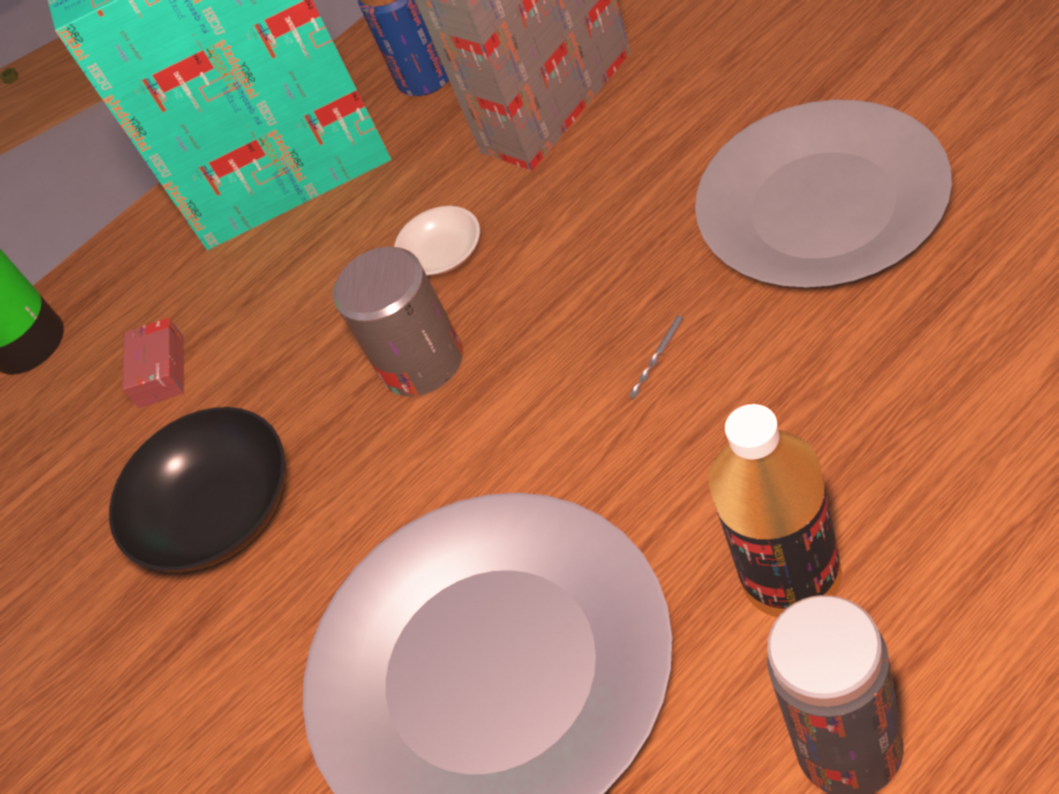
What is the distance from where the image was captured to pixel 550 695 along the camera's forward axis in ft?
3.11

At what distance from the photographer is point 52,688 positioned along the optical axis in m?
1.07

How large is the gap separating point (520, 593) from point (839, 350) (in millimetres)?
304

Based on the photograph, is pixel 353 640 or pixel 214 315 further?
pixel 214 315

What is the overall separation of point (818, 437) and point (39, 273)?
6.564ft

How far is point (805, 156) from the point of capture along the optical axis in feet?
3.85

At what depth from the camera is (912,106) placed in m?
1.18

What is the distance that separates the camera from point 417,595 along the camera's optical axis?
3.354ft

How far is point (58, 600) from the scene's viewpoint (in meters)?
1.12

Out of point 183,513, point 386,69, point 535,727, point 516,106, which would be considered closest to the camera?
point 535,727

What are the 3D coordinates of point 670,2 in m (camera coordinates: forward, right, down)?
(1.343, 0.136, -0.382)

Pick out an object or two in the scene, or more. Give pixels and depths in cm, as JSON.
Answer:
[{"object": "bowl", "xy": [440, 238], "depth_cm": 123.6}, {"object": "plate", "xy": [490, 655], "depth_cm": 98.0}]

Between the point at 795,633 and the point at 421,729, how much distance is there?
0.31 m

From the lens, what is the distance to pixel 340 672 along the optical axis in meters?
0.99

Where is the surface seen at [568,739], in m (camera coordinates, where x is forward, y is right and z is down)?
(0.924, 0.026, 0.228)

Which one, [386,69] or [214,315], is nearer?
[214,315]

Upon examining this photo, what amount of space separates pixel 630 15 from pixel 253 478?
58.5 cm

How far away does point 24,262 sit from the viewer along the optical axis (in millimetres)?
2666
